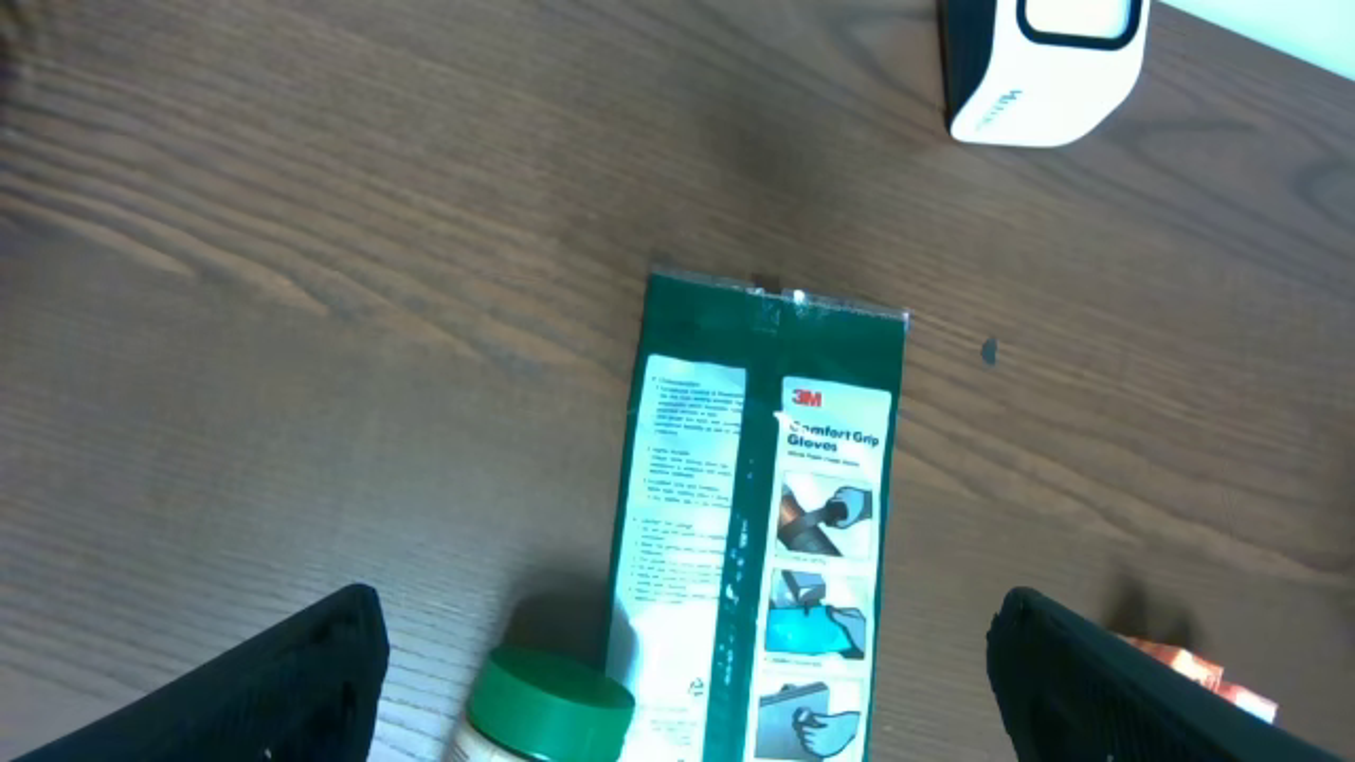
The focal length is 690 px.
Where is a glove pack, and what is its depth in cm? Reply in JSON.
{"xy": [765, 528], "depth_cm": 33.8}
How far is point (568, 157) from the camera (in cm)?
35.6
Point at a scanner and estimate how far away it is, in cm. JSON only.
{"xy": [1040, 62], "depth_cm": 34.7}
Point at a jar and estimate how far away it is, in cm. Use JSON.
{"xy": [547, 710], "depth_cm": 25.4}
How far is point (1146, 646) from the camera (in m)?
0.35
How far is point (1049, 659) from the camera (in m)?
0.08
